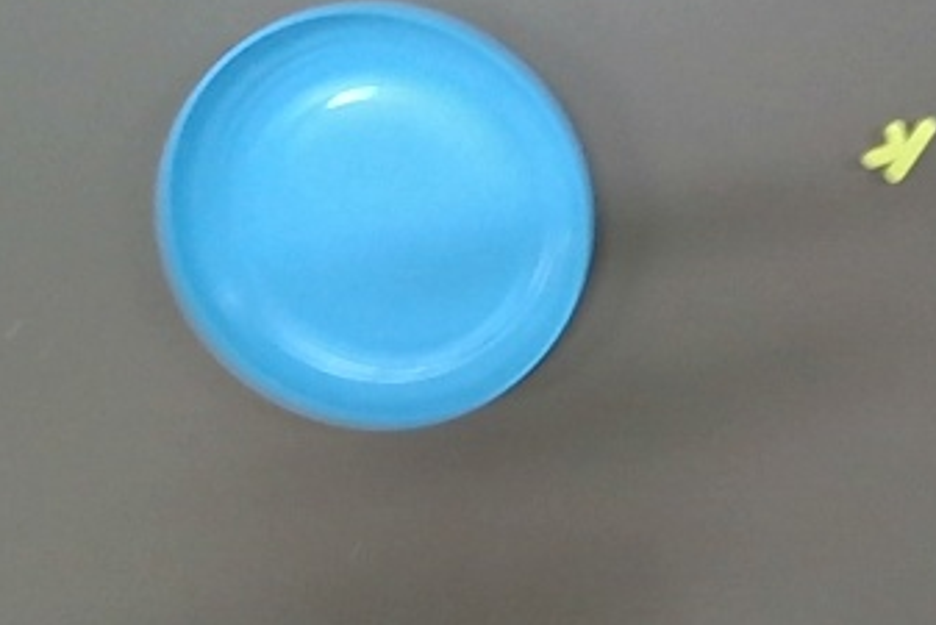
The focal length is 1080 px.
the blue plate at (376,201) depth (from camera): 50.8 cm.
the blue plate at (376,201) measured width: 19.8 cm.
